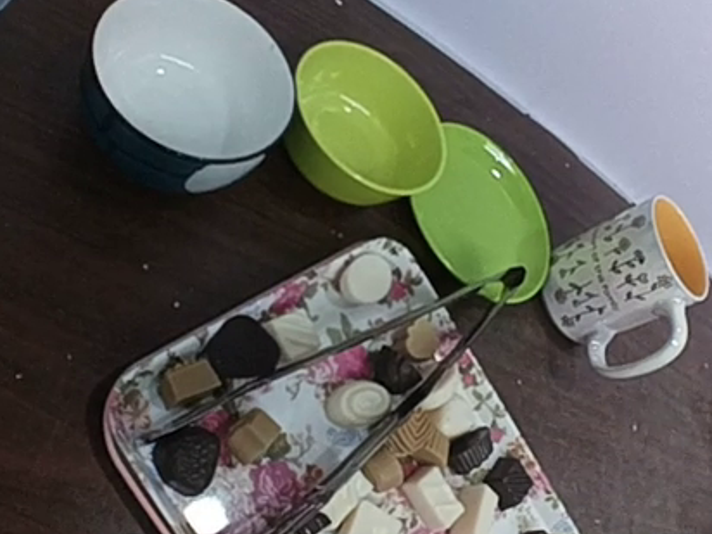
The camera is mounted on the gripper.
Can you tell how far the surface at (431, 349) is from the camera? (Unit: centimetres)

Its depth is about 34.3 centimetres.

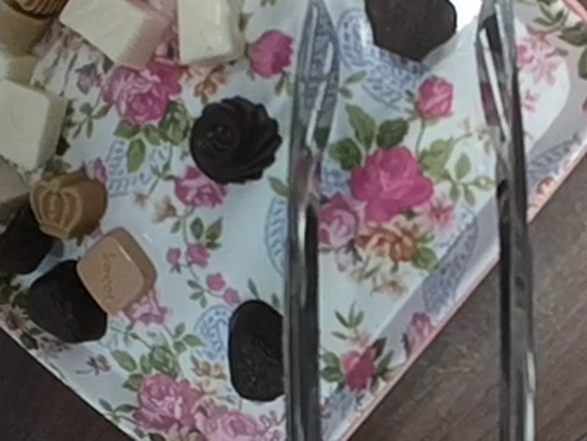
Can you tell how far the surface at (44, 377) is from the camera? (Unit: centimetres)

Its depth is about 24.3 centimetres.

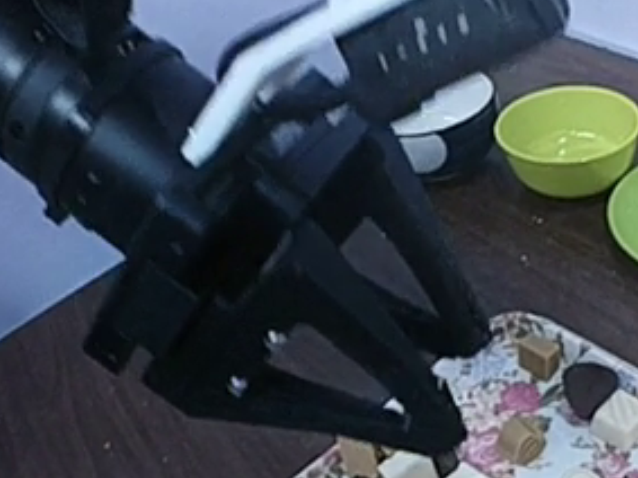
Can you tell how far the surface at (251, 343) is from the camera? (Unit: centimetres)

Its depth is about 19.3 centimetres.

